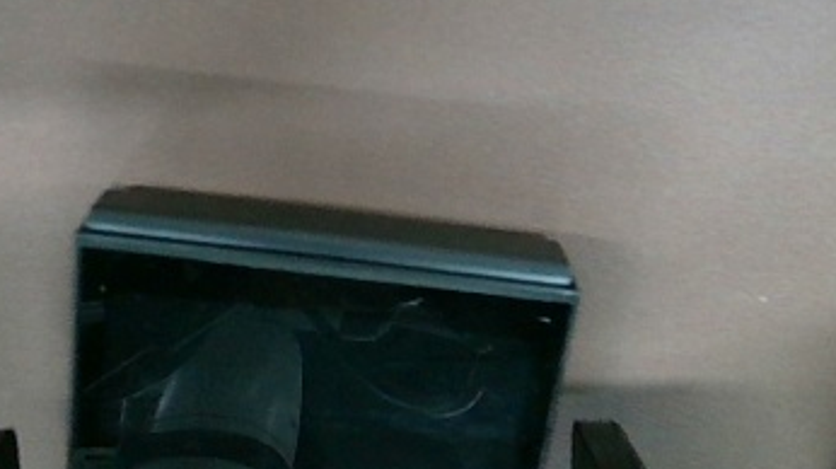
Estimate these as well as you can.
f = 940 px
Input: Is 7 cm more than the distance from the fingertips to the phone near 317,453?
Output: Yes.
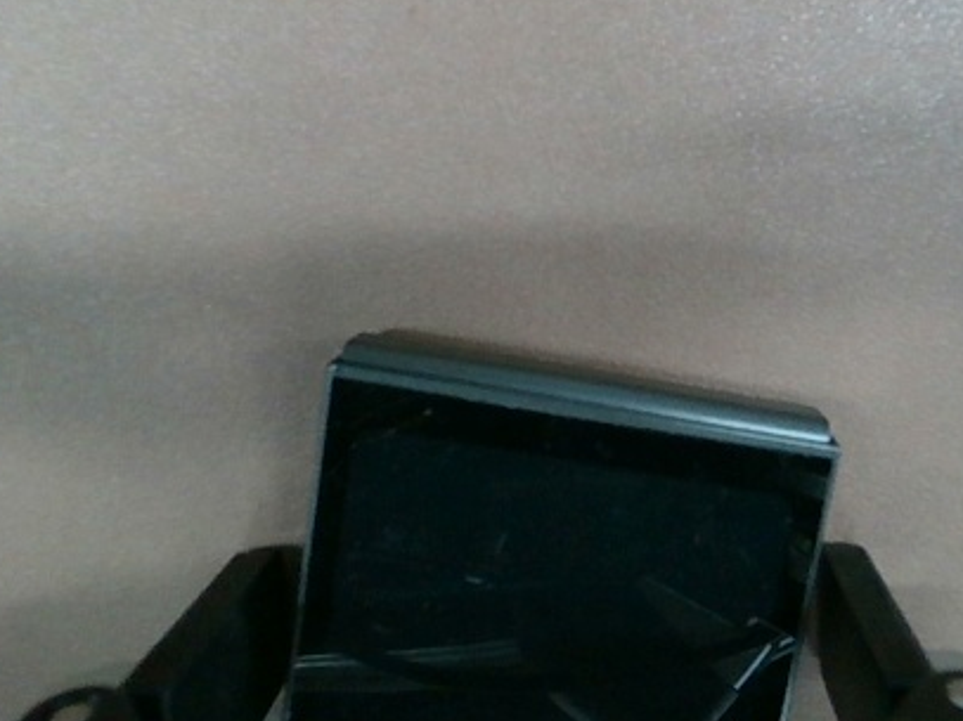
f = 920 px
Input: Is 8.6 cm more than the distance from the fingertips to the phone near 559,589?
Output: Yes.
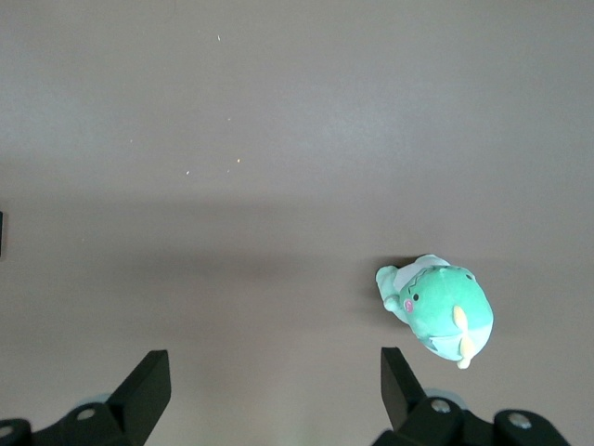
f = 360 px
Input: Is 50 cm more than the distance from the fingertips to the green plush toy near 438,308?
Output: Yes.
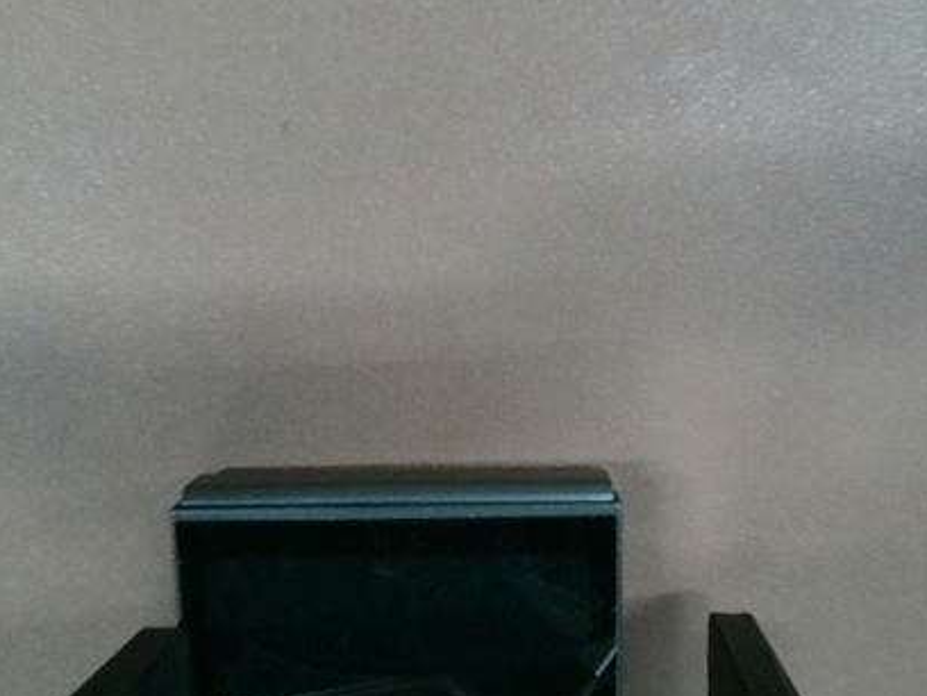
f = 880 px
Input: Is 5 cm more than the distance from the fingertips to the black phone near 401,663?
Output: Yes.
